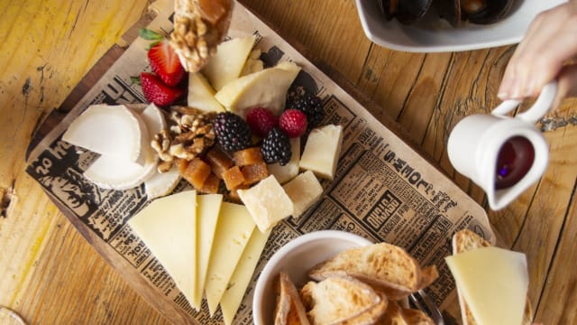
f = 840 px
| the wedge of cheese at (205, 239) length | 92 mm |
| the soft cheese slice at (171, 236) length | 85 mm |
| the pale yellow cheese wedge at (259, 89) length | 68 mm |
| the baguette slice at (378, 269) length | 92 mm |
